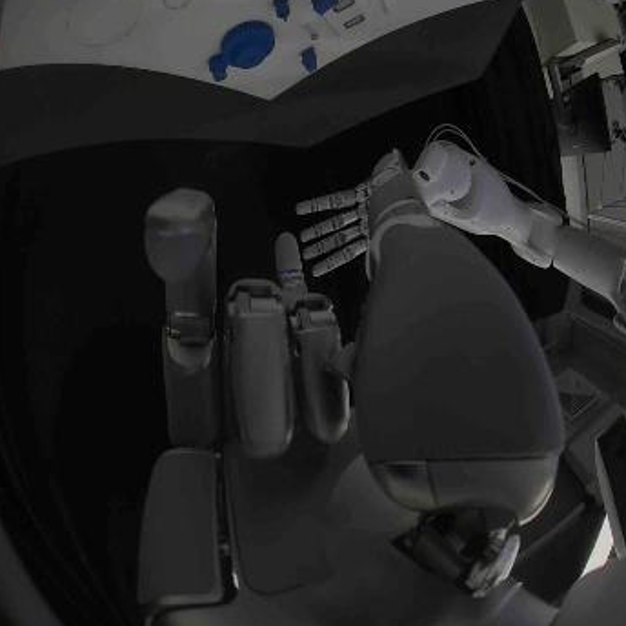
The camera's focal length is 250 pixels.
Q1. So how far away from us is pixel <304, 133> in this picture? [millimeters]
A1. 585 mm.

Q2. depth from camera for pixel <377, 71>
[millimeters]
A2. 344 mm.

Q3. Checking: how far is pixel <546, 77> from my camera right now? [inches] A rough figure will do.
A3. 26 in.

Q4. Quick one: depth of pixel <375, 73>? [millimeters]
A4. 350 mm.

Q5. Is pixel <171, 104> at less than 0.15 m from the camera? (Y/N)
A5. N.

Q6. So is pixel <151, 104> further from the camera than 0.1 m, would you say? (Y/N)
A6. Y.

